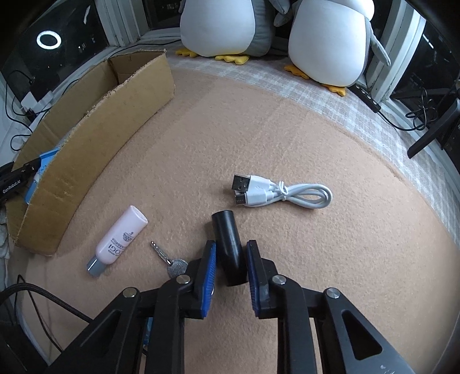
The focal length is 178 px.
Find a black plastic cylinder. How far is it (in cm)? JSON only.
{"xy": [230, 251], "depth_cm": 10.8}
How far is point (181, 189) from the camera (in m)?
0.144
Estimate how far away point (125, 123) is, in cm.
14.2
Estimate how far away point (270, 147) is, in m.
0.158
